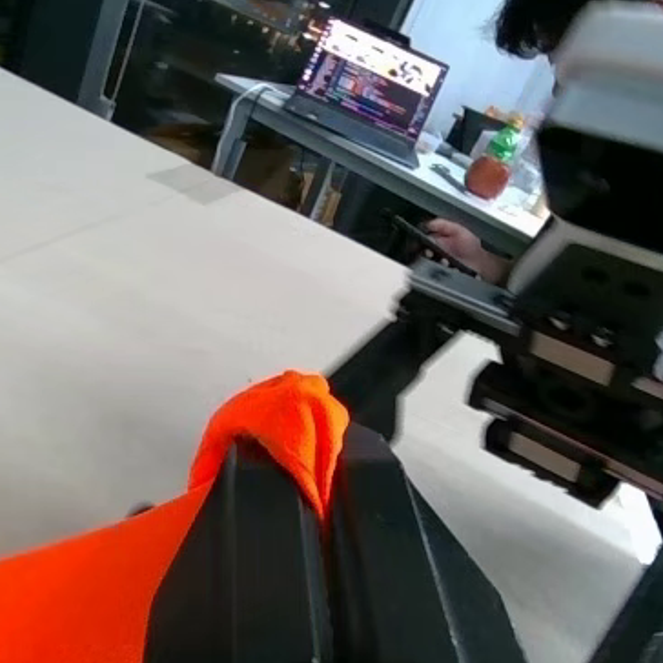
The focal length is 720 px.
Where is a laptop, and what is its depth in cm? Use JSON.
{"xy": [396, 91], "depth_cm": 157.8}
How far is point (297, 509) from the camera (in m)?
0.072
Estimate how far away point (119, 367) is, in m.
0.336
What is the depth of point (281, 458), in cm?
7.8
